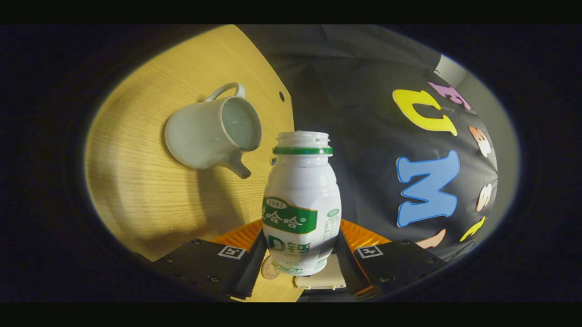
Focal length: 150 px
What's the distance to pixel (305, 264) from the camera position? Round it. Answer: Approximately 4 in.
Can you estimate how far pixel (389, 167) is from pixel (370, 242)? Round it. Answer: About 19 in, straight-line.
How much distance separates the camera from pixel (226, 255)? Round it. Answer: Roughly 3 in.
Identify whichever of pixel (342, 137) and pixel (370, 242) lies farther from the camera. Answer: Pixel (342, 137).
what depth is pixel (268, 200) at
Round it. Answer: 4 in or so.
